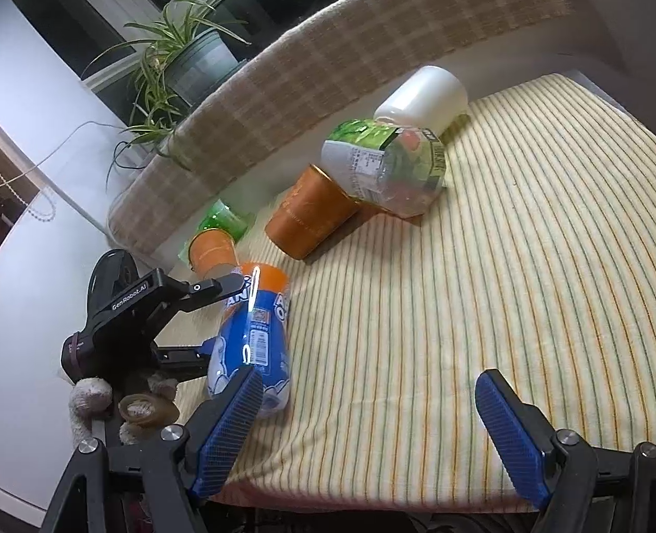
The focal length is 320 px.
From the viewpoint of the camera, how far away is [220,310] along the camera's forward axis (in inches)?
15.64

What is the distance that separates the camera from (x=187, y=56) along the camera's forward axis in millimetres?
452

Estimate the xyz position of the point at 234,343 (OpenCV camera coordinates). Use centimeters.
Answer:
(-7.2, 5.8, 23.4)

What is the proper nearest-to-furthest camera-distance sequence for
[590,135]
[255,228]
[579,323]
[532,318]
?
[579,323] < [532,318] < [590,135] < [255,228]

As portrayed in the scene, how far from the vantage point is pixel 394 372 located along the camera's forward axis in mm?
205

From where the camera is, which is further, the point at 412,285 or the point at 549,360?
the point at 412,285

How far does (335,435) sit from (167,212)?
21.59 inches

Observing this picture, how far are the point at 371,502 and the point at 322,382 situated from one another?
0.329ft

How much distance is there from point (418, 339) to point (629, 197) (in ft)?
0.636

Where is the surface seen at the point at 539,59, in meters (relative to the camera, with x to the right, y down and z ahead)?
(0.271, -0.286, 0.293)

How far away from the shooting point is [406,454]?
6.45 inches

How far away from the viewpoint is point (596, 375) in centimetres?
11.9

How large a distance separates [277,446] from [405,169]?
245 millimetres

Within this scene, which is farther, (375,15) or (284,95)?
(284,95)

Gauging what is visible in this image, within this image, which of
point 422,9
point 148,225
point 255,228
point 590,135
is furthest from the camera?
point 148,225

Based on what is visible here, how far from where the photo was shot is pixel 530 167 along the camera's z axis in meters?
0.227

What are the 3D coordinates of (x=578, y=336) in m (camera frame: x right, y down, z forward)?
(0.140, 0.039, 0.137)

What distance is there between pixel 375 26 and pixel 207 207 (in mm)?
420

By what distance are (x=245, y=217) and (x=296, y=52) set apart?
28.5 centimetres

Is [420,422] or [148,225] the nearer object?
[420,422]

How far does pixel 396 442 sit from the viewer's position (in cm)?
17.2

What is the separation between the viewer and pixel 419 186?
0.856 feet

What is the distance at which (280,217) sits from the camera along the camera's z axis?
0.323 m
